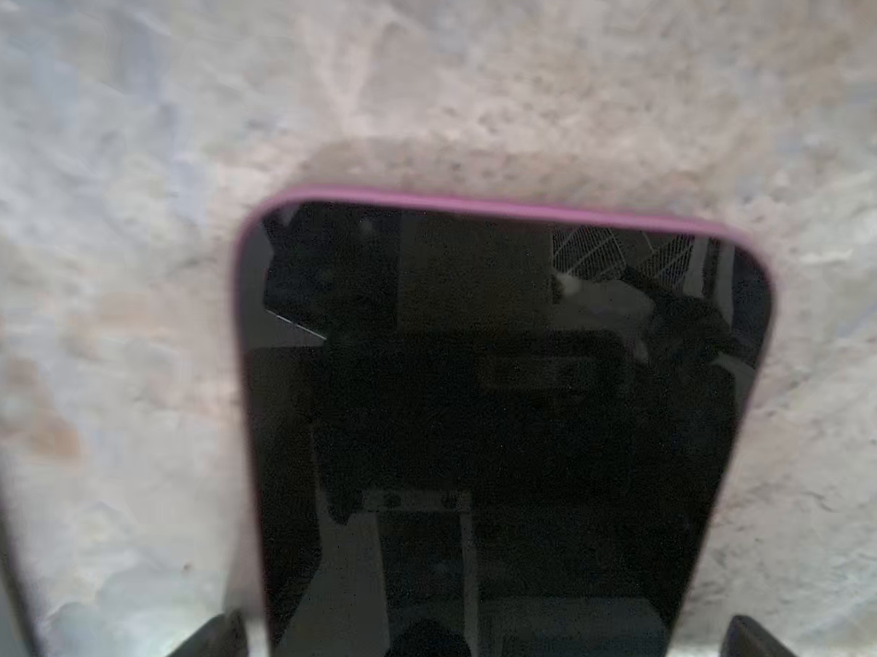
the 3d offset from hand to the purple phone at (504, 363) in hand frame
Measure in inches. Roughly is fine.

right by 0, then up by 2, then forward by 0

